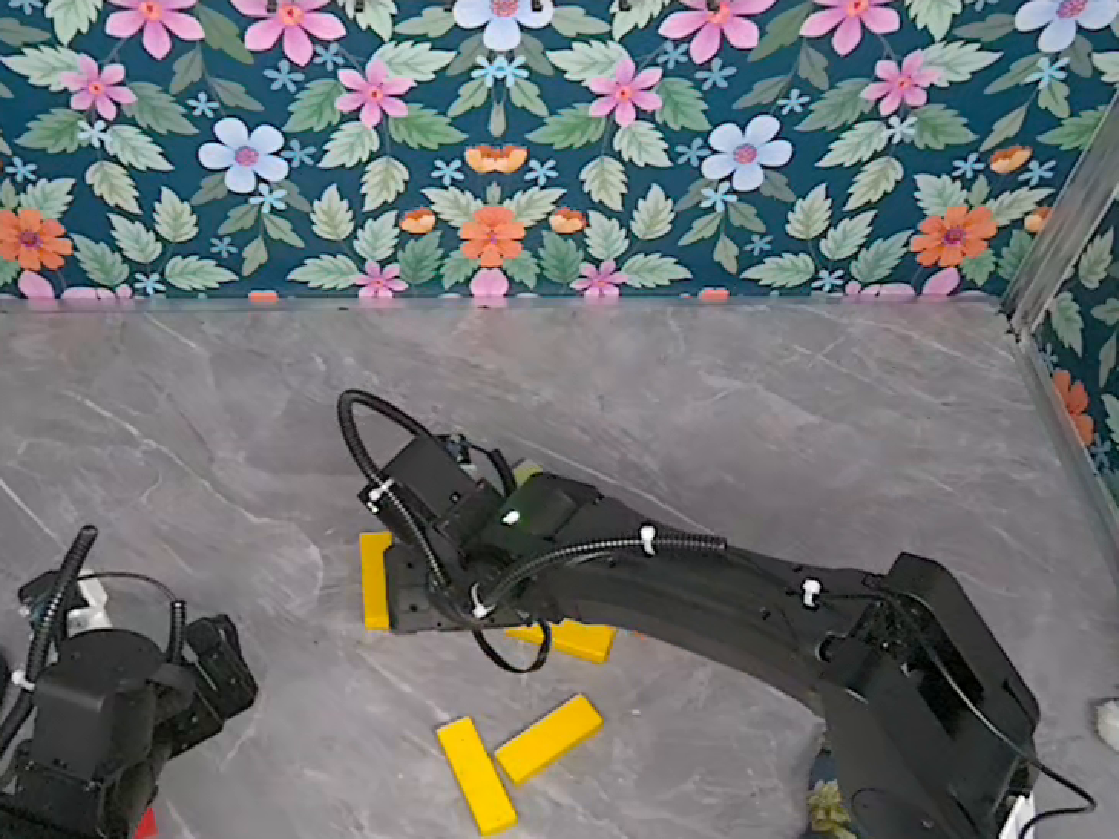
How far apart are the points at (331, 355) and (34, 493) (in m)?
0.33
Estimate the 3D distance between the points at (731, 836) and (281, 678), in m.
0.39
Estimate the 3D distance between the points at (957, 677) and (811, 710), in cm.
8.3
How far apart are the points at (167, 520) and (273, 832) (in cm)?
31.3
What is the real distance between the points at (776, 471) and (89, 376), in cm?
70.9
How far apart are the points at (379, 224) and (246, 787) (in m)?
0.58
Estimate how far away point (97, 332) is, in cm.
121.1
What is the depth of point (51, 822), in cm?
61.1
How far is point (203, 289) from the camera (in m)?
1.25
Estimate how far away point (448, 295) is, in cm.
125.6
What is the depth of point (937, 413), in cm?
113.8
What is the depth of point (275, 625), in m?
0.99
